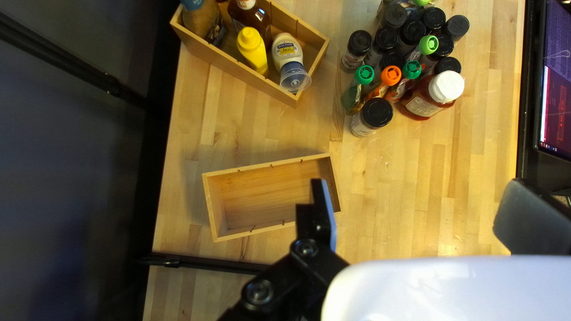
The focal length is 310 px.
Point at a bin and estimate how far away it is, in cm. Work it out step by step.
Pixel: (267, 165)
Opposite edges: (207, 208), (335, 186)
Size in pixels = sqrt((335 - 207)**2 + (208 - 186)**2) = 130 px
Actual size ~ 26.3 cm
Depth = focal length * actual size / size in pixels = 310 * 26.3 / 130 = 62.7 cm
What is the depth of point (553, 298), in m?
0.069
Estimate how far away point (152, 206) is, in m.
0.928
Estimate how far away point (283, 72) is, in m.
0.597
